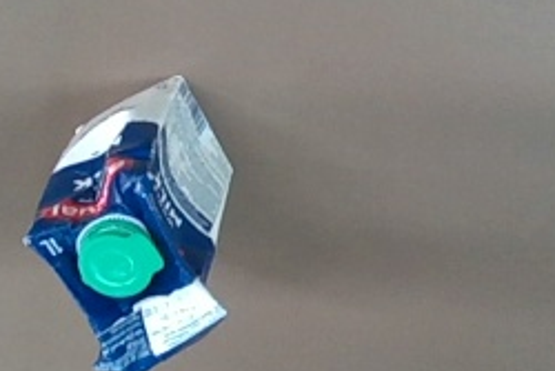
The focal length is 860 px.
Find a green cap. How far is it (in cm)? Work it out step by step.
Pixel: (120, 256)
Opposite edges: (93, 220), (137, 293)
Span in the image = sqrt((137 - 93)^2 + (293 - 220)^2) = 85 px
Real span ≈ 3.5 cm
Distance from the camera = focal length * real span / span in the image = 860 * 3.5 / 85 = 35.4 cm
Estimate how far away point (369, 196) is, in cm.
54.8
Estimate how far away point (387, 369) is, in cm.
58.7
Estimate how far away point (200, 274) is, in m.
0.393
